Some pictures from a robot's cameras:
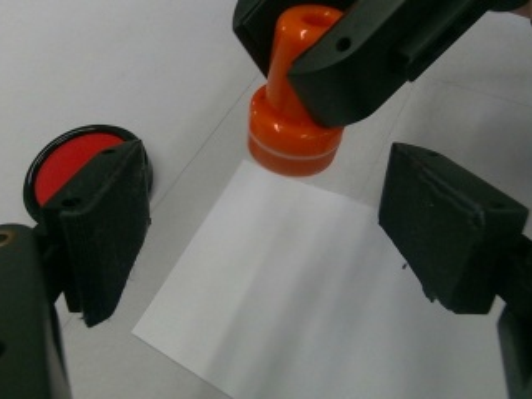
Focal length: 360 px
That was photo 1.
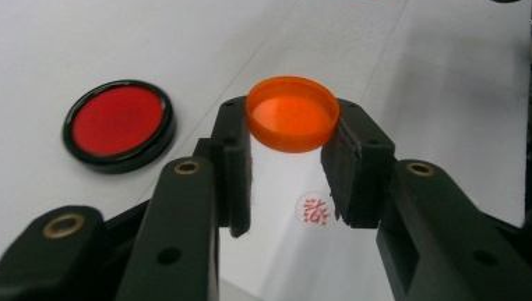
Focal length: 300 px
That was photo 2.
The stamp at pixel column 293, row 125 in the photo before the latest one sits 9.3 cm from the camera.
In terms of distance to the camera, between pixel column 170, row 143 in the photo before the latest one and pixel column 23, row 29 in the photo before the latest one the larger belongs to pixel column 23, row 29 in the photo before the latest one.
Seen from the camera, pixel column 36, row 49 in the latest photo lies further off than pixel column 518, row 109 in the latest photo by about 3.3 cm.
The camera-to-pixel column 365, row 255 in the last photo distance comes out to 15.9 cm.
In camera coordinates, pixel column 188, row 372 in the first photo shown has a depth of 14.9 cm.
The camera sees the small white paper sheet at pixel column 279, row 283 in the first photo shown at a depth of 16.7 cm.
